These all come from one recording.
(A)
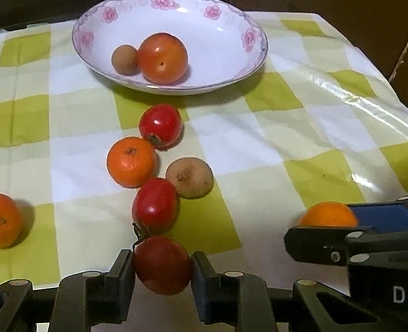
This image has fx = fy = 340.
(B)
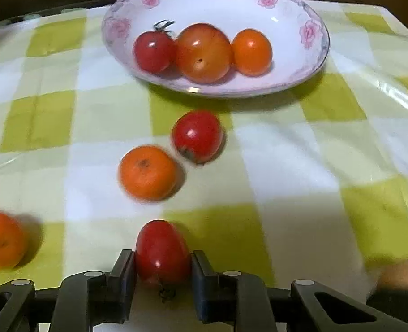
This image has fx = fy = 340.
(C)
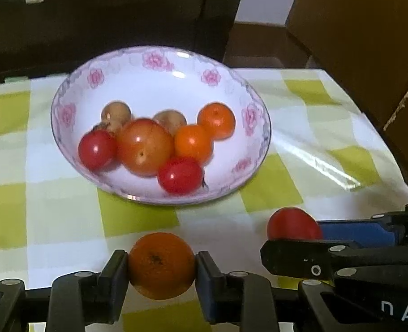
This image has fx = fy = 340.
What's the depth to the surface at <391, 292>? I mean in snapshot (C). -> 8.3 cm
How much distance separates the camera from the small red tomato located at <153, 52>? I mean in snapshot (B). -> 22.1 cm
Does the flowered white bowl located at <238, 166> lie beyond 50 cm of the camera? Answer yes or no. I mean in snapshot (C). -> No
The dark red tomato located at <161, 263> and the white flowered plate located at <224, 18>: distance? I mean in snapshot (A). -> 29.7 cm
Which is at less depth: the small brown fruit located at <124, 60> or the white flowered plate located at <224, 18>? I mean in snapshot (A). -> The small brown fruit
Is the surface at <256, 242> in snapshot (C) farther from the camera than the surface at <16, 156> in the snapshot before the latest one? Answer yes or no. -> Yes
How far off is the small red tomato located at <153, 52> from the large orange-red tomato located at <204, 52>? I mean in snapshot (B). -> 3.5 cm
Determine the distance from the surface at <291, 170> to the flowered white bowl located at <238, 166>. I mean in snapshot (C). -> 6.6 cm
